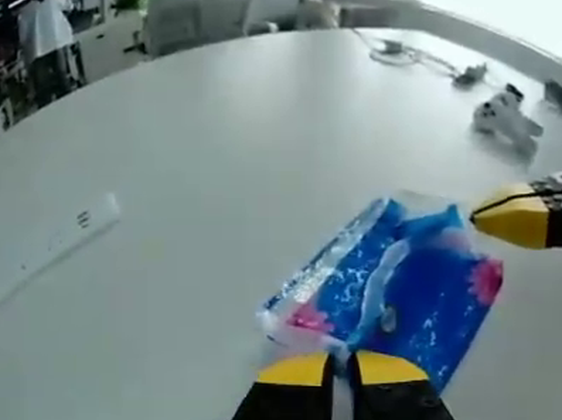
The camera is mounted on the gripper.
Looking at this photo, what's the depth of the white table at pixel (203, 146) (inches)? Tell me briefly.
Looking through the camera, the white table at pixel (203, 146) is about 14.2 inches away.
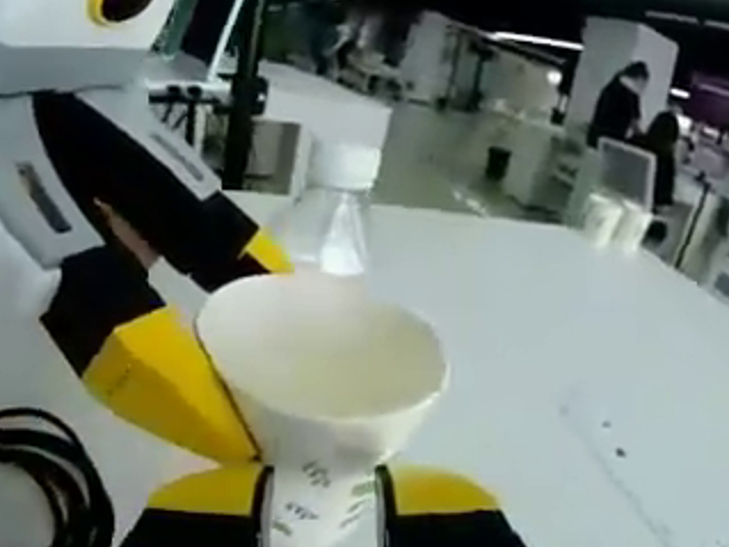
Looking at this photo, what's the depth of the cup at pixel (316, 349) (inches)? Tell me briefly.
Looking through the camera, the cup at pixel (316, 349) is about 5.3 inches away.
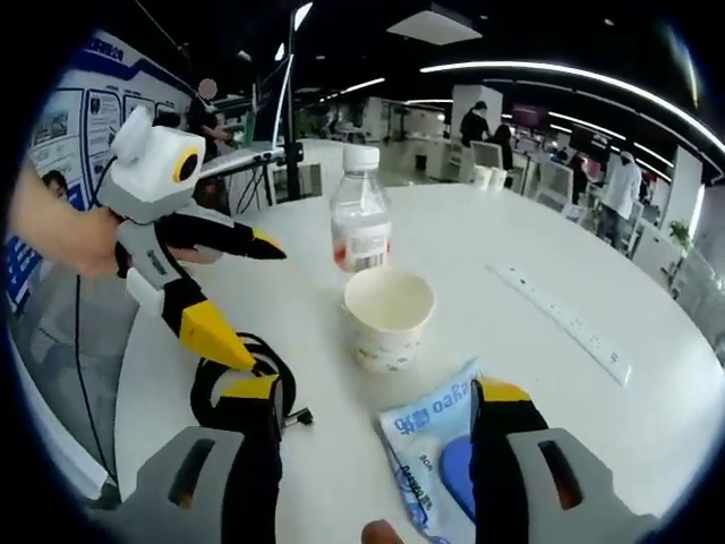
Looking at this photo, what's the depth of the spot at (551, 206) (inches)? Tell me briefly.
Looking through the camera, the spot at (551, 206) is about 73.0 inches away.
